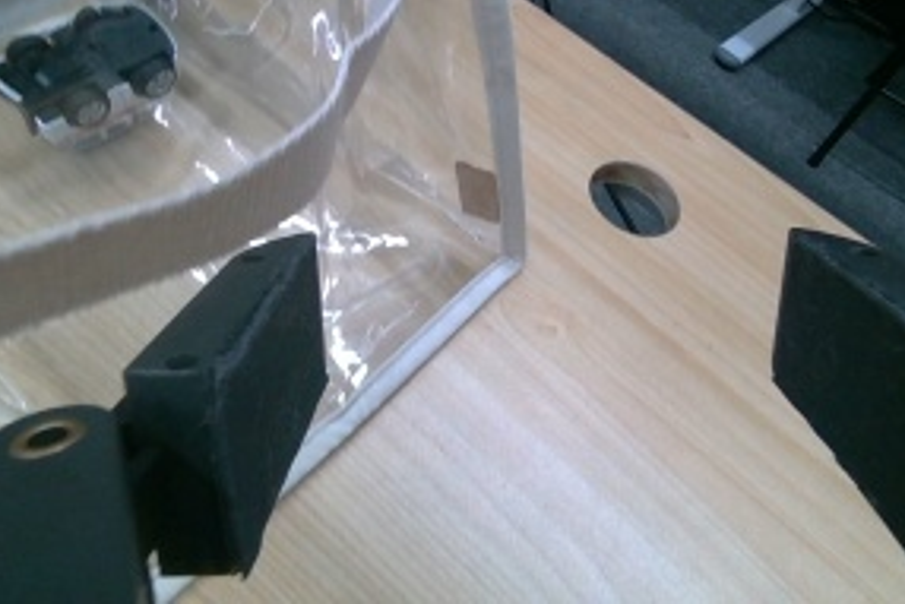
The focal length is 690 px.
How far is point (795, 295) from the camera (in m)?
0.094
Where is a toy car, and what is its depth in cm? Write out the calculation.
Position in the image: (80, 74)
Edges: (27, 117), (150, 17)
Apparent size = sqrt((150 - 27)^2 + (117 - 17)^2) = 159 px
Physical size: about 6.4 cm
Depth = focal length * physical size / apparent size = 690 * 6.4 / 159 = 27.8 cm
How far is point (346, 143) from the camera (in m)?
0.328
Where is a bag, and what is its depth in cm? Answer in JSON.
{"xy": [238, 71], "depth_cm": 33.9}
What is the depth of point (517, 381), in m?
0.277
